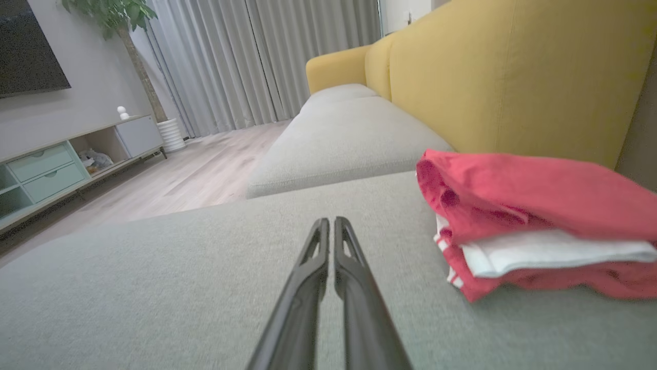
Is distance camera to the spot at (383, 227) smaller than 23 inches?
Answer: yes
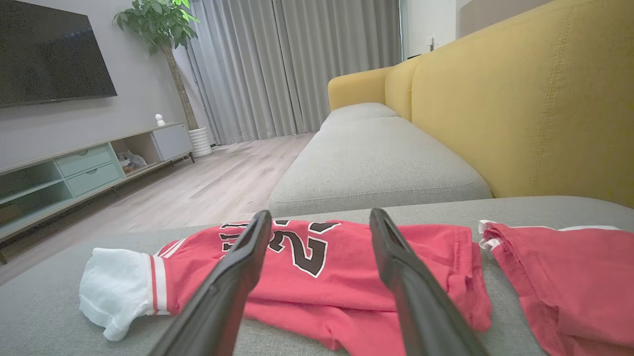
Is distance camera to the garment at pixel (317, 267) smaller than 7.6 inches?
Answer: no
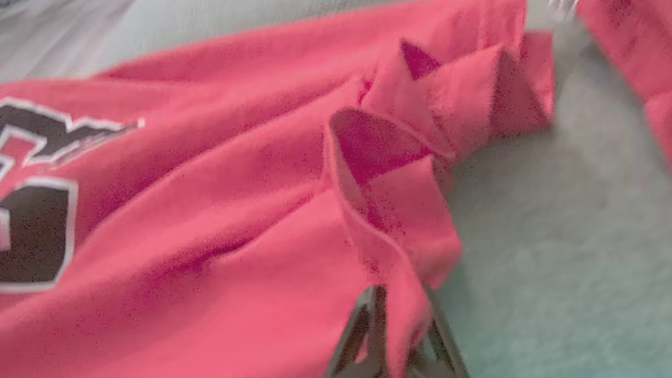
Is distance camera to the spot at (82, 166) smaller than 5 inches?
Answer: no
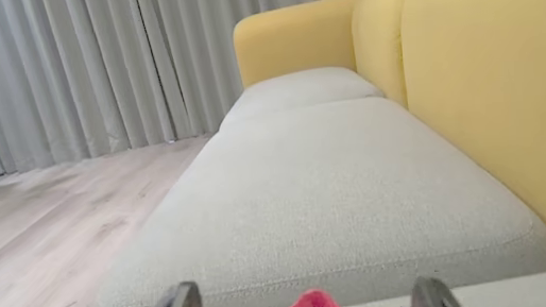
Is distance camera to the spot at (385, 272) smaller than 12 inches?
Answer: no
